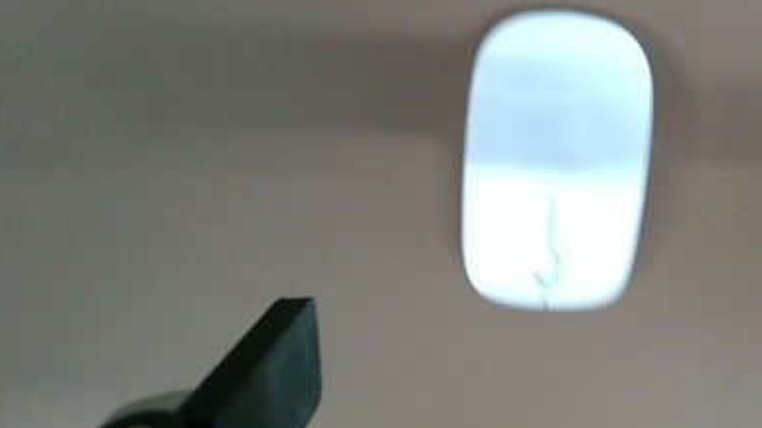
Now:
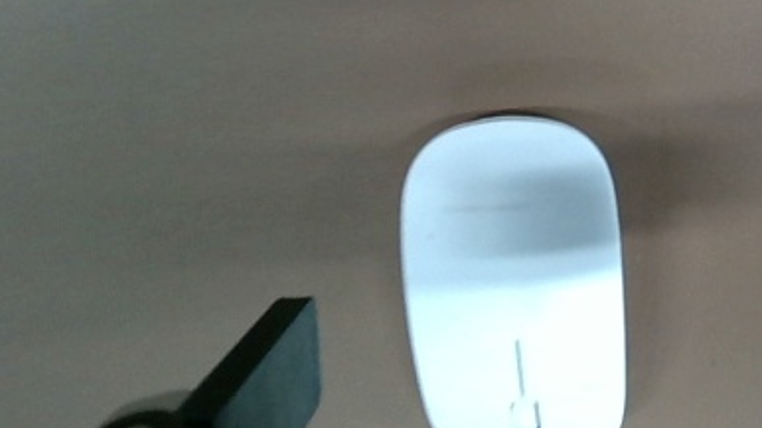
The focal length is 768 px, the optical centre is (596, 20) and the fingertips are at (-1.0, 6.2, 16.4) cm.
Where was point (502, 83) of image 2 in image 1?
out of view
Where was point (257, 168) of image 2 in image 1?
[348, 29]
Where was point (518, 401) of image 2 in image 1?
[543, 251]
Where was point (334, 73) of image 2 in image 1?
out of view
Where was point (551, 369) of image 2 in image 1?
[575, 230]
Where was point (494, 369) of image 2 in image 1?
[528, 222]
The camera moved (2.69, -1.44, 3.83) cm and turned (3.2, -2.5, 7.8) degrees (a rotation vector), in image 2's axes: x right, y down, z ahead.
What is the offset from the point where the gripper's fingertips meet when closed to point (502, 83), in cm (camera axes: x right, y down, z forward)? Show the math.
Match in image 1: out of view, so can't triangulate
Depth ≈ 20.8 cm
Right of the camera = (x − centre x) × depth ÷ focal length = (502 − 596) × 20.8 ÷ 768 = -2.5 cm
Down from the camera = (y − centre y) × depth ÷ focal length = (83 − 20) × 20.8 ÷ 768 = 1.7 cm
Offset = (right, down, depth) − fingertips = (-2.5, 1.7, 20.8) − (-1.0, 6.2, 16.4) = (-1.5, -4.5, 4.4) cm
Would closing now pinch that exact spot? no
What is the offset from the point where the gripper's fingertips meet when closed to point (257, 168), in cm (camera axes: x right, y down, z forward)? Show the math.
Match in image 1: (348, 29)
Lens distortion: small
Corrected for the turn = (348, 29) rotated by (-3.2, 2.5, -7.8) degrees = (390, 102)
Shift in x = 390 − 257 = 133 px
Pixels from centre = 390 − 596 = -206 px
Depth = (focal length × move right − pixels from centre × move ahead) ÷ shift = (768 × 2.69 − (-206) × 3.83) ÷ 133 = (2065.92 − (-788.98)) ÷ 133 = 2854.9 ÷ 133 = 21.5 cm
Right of the camera = (x − centre x) × depth ÷ focal length = (257 − 596) × 21.5 ÷ 768 = -9.5 cm
Down from the camera = (y − centre y) × depth ÷ focal length = (168 − 20) × 21.5 ÷ 768 = 4.1 cm
Offset = (right, down, depth) − fingertips = (-9.5, 4.1, 21.5) − (-1.0, 6.2, 16.4) = (-8.5, -2.1, 5.1) cm
Would closing now pinch that exact spot? no
